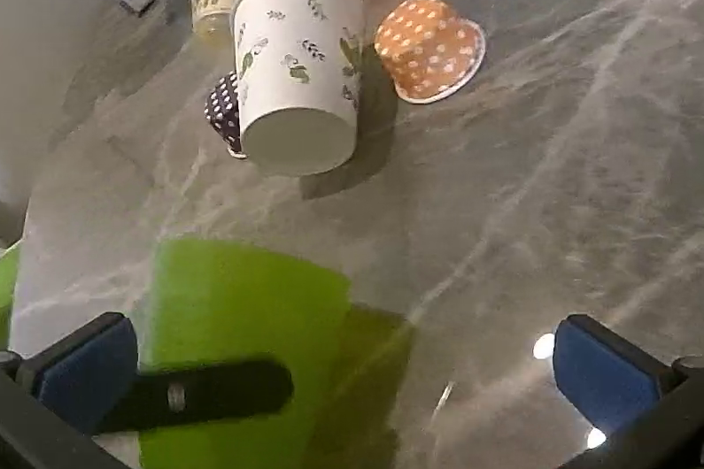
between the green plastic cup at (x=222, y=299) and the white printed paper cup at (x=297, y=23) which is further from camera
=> The white printed paper cup.
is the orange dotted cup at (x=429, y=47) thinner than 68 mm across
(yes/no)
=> Yes.
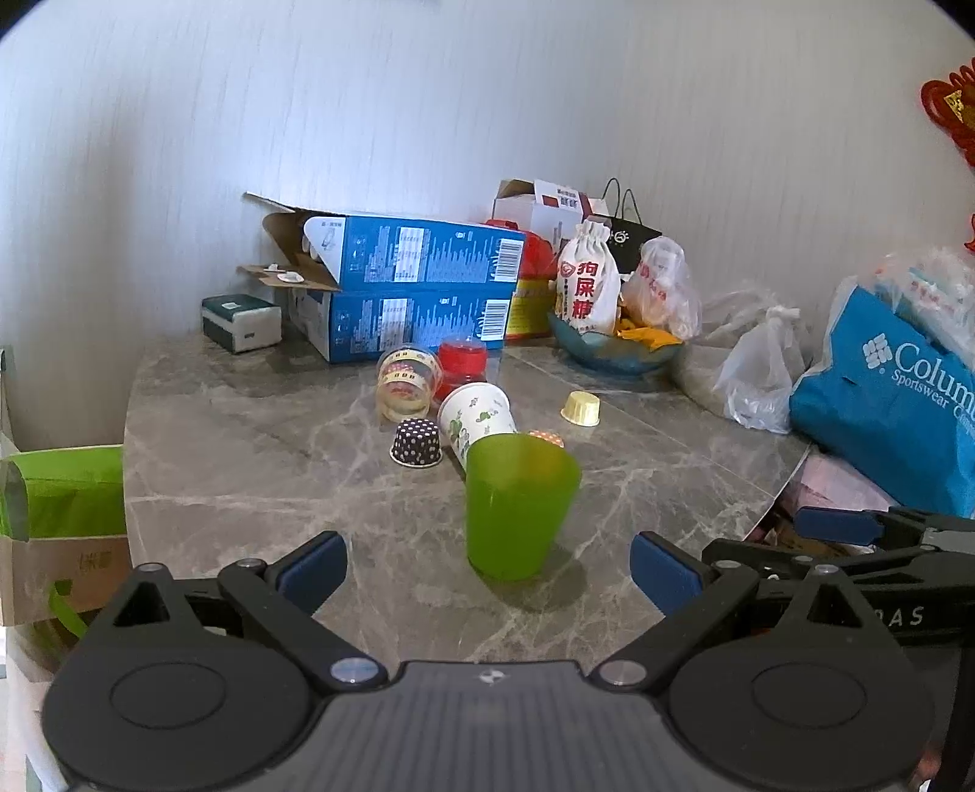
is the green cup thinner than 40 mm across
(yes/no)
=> No.
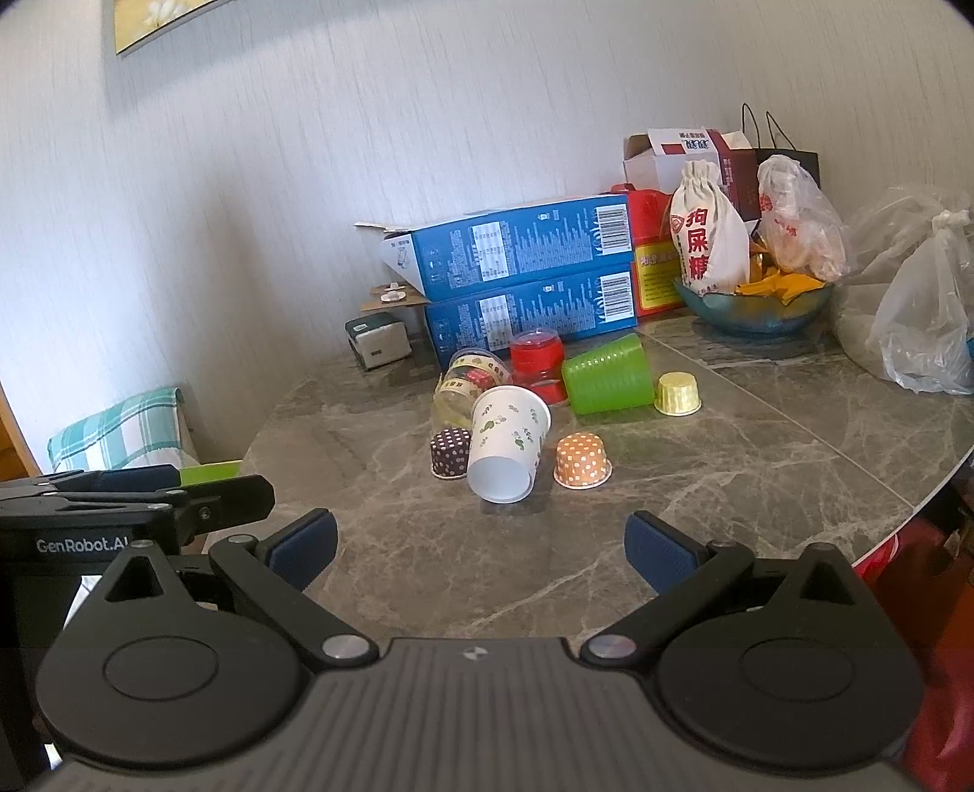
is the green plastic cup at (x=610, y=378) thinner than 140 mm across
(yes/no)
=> Yes.
